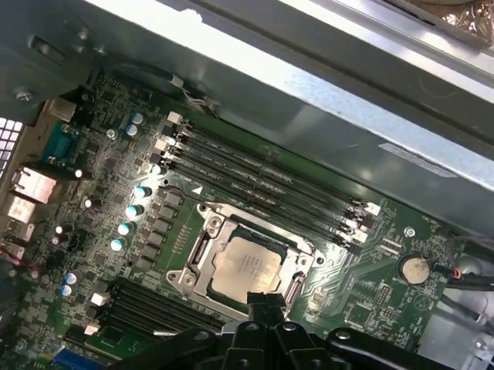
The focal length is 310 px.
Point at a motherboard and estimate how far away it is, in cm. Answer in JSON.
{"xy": [172, 213], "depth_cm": 21.9}
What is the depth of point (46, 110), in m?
0.20
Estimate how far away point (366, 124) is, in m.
0.07
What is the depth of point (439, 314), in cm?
24.7
